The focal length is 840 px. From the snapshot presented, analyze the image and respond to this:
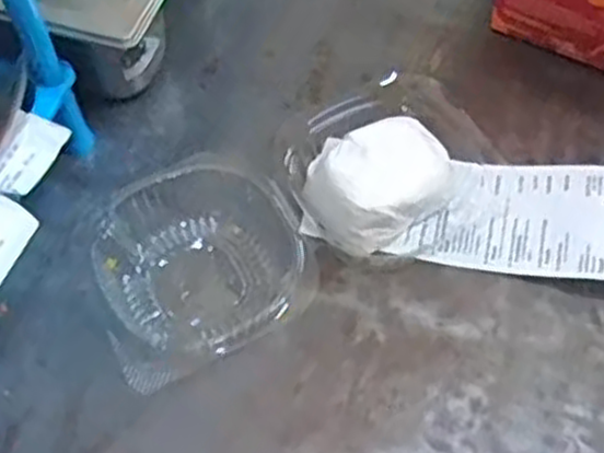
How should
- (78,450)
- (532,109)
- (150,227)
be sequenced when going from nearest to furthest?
(78,450)
(150,227)
(532,109)

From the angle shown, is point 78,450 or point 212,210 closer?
point 78,450

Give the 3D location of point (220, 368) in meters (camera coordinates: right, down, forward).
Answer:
(-0.047, 0.082, 0.485)

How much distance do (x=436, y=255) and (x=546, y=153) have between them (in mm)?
110

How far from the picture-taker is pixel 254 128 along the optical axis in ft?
1.829

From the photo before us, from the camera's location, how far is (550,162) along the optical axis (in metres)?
0.550

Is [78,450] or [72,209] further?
[72,209]

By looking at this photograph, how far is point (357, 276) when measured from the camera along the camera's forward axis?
1.684 feet

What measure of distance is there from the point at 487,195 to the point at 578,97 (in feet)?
0.381

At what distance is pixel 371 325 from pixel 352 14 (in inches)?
9.91

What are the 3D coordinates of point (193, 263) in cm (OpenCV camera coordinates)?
(-6.6, 2.2, 51.2)

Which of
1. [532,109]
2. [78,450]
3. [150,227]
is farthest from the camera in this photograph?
[532,109]

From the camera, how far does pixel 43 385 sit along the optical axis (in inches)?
19.12

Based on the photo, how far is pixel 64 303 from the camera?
1.673 ft

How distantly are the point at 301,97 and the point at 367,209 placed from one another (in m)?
0.125

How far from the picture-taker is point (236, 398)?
477 mm

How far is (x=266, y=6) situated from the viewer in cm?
63.8

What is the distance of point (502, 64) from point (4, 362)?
38.7 cm

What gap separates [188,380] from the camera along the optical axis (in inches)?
18.95

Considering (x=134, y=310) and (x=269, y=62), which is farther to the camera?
(x=269, y=62)

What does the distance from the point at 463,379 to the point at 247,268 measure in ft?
0.474

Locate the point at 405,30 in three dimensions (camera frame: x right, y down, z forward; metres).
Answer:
(0.074, -0.141, 0.600)

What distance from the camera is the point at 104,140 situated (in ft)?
1.845
